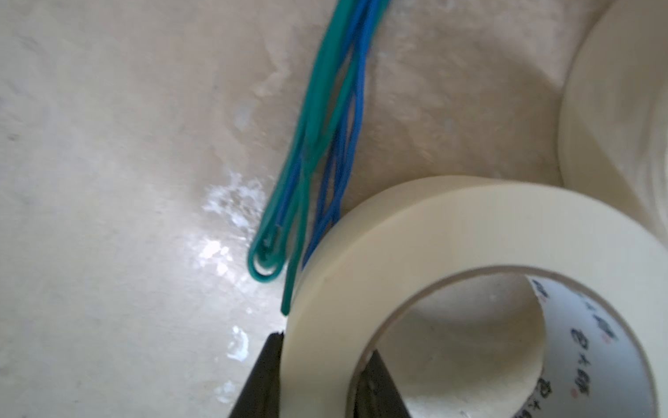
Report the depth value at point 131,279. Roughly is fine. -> 12 cm
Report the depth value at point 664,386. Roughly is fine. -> 8 cm
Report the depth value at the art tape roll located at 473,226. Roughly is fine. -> 7 cm
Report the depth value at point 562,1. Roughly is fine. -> 10 cm
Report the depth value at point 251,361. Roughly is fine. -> 13 cm
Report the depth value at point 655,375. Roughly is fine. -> 8 cm
